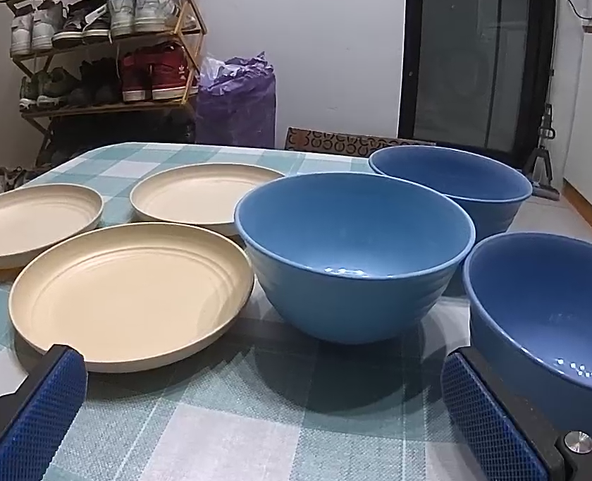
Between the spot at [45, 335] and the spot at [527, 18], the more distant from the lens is the spot at [527, 18].
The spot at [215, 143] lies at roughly 117.4 centimeters from the camera.
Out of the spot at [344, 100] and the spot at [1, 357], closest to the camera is the spot at [1, 357].
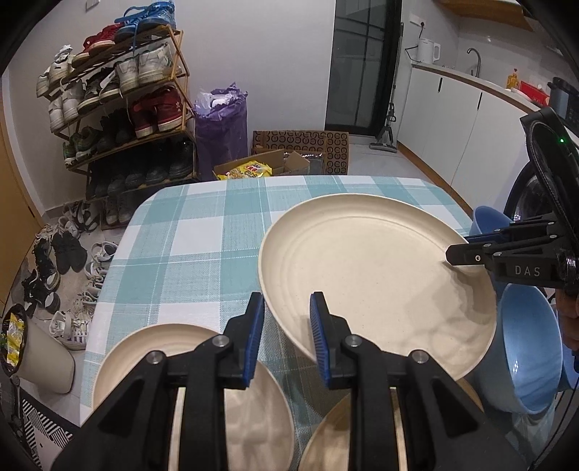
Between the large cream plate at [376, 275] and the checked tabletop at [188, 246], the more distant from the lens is the checked tabletop.
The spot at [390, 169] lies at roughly 149.6 centimeters from the camera.
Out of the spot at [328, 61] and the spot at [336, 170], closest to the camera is the spot at [328, 61].
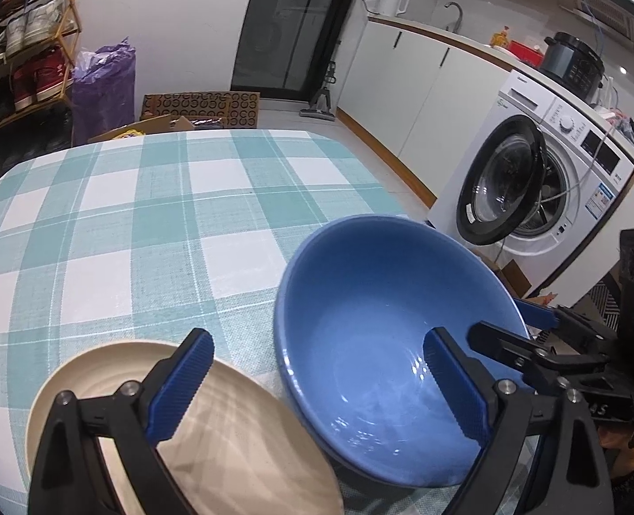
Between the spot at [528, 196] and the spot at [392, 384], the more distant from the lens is the spot at [528, 196].
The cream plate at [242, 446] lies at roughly 13.6 centimeters from the camera.
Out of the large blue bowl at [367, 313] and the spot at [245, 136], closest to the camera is the large blue bowl at [367, 313].
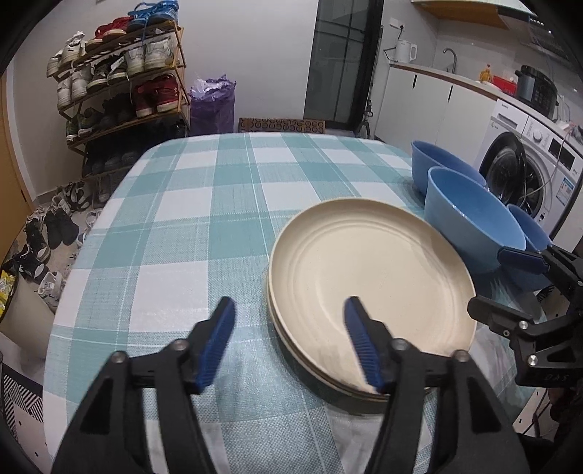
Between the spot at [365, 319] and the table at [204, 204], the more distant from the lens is the table at [204, 204].
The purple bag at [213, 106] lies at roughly 72.6 centimeters from the camera.
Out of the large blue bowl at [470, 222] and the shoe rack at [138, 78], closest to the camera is the large blue bowl.
